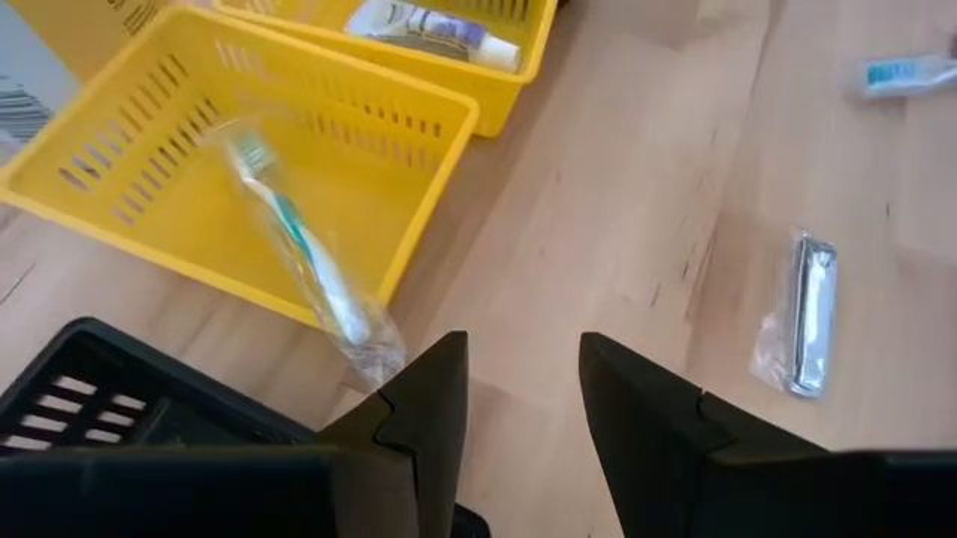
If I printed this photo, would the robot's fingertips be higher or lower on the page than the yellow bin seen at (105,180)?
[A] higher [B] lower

B

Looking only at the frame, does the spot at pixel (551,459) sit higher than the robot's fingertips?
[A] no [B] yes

A

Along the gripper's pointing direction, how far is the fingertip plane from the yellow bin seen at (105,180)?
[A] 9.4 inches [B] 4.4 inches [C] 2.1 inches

B

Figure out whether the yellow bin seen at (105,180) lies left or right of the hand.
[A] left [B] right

A

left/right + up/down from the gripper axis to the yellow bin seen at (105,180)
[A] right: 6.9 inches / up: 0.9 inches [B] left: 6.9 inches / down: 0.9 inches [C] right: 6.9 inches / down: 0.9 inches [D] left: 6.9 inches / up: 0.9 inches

D

